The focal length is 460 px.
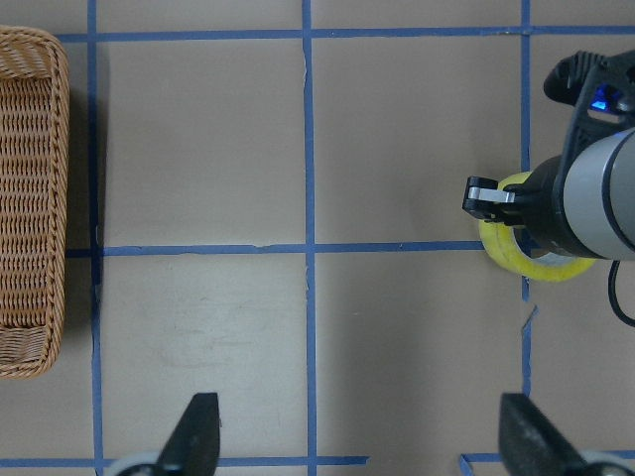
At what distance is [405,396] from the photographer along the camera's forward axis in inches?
20.33

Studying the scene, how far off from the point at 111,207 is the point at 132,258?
0.061m

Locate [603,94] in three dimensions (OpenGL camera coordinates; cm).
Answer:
(17.8, 9.1, -28.7)

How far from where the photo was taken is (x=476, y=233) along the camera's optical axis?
1.686 feet

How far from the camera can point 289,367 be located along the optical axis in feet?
1.695

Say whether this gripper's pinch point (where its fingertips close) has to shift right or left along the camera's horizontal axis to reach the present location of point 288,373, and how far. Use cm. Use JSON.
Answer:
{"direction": "left", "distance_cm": 4.8}

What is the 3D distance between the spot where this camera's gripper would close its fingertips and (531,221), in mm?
225

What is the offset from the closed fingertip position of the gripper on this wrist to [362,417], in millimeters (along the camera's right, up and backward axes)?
(35, -143, -357)

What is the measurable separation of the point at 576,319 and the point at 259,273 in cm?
36.0

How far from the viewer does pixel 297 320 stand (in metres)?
0.516

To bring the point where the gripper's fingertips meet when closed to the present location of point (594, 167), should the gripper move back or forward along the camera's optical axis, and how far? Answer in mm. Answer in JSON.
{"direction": "forward", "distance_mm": 97}

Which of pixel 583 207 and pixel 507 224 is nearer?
pixel 583 207

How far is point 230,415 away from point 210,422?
1.357 feet

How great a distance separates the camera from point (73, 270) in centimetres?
51.6

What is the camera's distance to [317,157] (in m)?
0.514

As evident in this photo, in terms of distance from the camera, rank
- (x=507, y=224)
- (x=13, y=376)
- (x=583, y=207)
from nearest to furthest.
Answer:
(x=583, y=207) < (x=507, y=224) < (x=13, y=376)

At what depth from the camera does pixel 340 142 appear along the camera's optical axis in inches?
20.20

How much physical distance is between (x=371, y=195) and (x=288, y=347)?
0.637 ft

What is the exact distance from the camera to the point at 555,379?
1.693ft

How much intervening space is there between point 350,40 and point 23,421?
1.856 feet

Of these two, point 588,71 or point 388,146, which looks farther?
point 388,146

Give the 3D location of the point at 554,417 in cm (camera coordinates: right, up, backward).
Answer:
(26.3, -20.1, -51.7)

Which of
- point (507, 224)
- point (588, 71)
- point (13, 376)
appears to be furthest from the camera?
point (13, 376)

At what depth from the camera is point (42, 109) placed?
1.659ft

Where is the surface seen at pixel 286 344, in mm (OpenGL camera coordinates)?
(-38, -118, -516)

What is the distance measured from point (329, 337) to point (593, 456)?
326 millimetres

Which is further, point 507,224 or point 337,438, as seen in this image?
point 337,438
